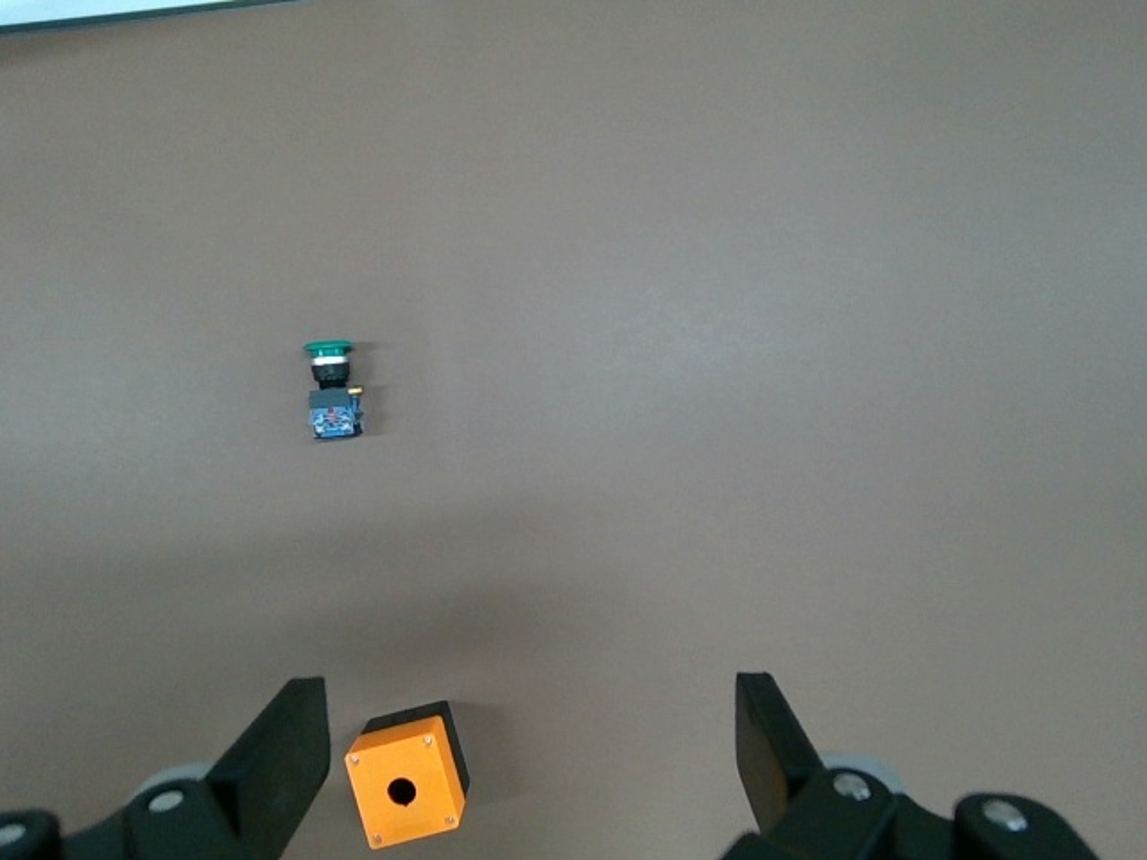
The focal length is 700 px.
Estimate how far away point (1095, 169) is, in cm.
58.1
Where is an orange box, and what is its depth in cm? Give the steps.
Position in the image: (404, 762)
Opposite edges: (354, 790), (463, 760)
Size in pixels = sqrt((463 - 354)^2 + (790 - 760)^2) = 113 px
Actual size: about 8.7 cm
Depth = focal length * actual size / size in pixels = 700 * 8.7 / 113 = 53.9 cm
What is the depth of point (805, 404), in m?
0.589
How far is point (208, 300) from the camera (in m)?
0.581
